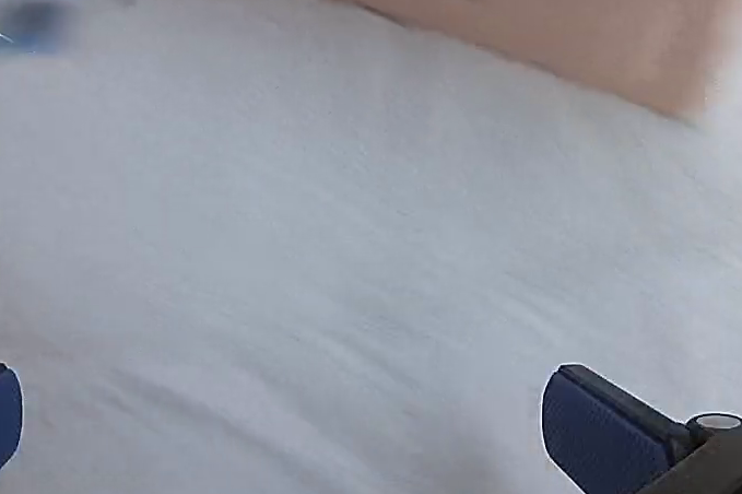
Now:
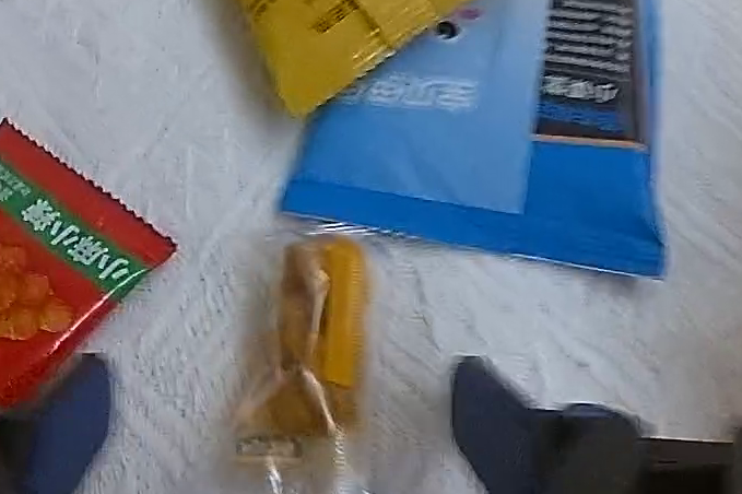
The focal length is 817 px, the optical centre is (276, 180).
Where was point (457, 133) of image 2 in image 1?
out of view
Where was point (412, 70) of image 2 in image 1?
out of view
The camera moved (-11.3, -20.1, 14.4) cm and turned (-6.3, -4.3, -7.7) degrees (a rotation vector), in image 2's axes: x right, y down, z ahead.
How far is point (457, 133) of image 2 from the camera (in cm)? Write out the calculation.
Same point in image 1: out of view, so can't triangulate
Depth ≈ 19.4 cm
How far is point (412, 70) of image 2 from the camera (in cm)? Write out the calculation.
Same point in image 1: out of view, so can't triangulate
Depth ≈ 20.4 cm
